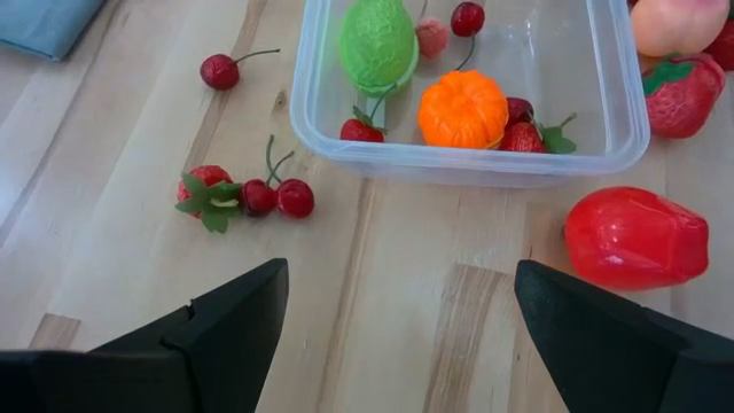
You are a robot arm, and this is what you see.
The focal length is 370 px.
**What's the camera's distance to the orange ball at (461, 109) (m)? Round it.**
0.21 m.

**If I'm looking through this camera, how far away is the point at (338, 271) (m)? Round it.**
0.22 m.

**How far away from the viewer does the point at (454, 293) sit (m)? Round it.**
0.21 m.

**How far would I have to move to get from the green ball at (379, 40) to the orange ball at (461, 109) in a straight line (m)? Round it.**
0.06 m.

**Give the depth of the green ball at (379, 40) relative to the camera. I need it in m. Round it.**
0.21 m.

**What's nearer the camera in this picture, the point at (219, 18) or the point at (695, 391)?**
The point at (695, 391).

